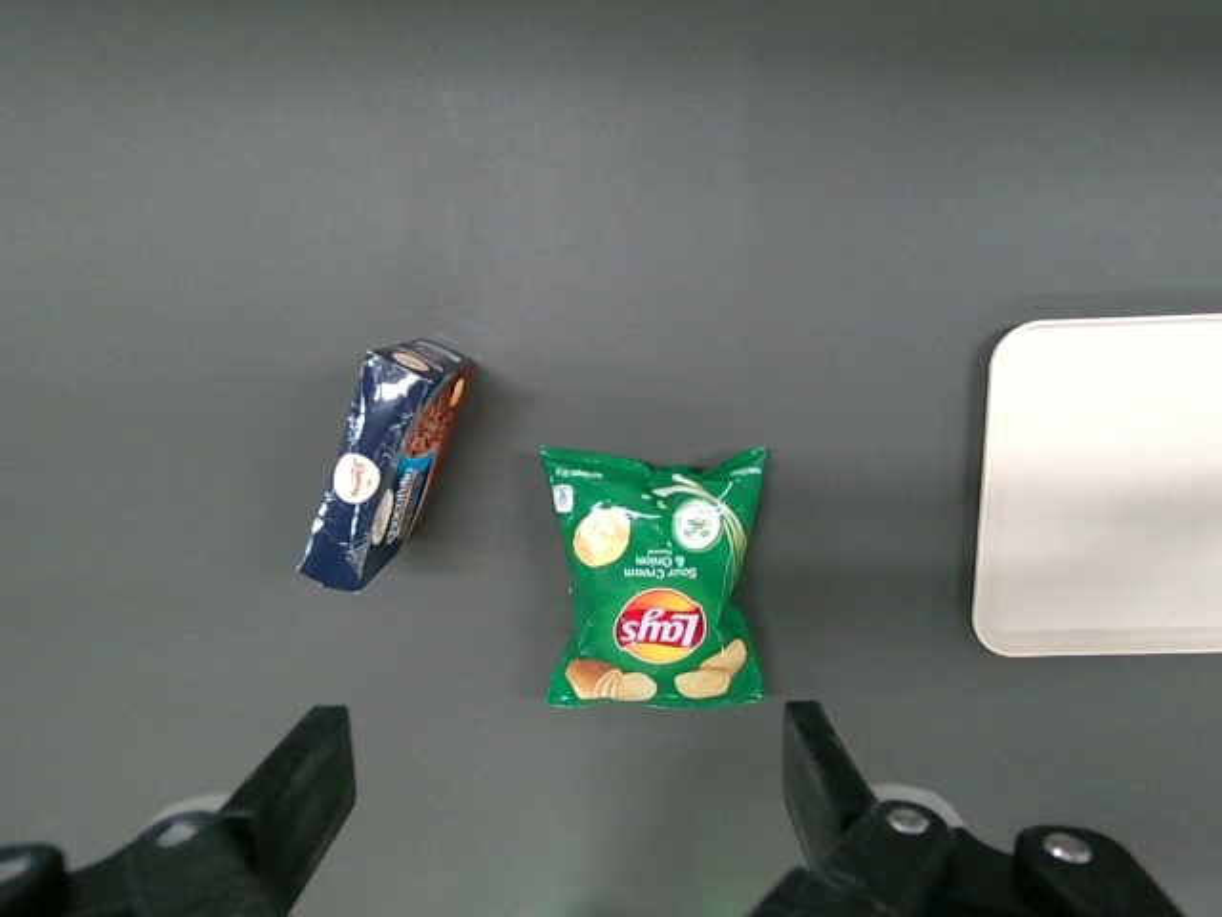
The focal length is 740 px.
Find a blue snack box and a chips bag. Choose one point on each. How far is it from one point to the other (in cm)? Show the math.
Blue snack box: pixel (386, 463), depth: about 45.2 cm
Chips bag: pixel (655, 572), depth: about 51.3 cm
Difference in the image plane: about 18.4 cm
Depth difference = 51.3 - 45.2 = 6.1 cm
Distance = sqrt(difference in the image plane^2 + depth difference^2) = sqrt(18.4^2 + 6.1^2) = 19.4 cm
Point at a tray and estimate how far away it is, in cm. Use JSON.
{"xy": [1108, 478], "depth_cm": 55.4}
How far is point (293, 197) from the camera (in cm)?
51.8
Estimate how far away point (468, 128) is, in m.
0.509
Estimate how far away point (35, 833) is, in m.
0.642
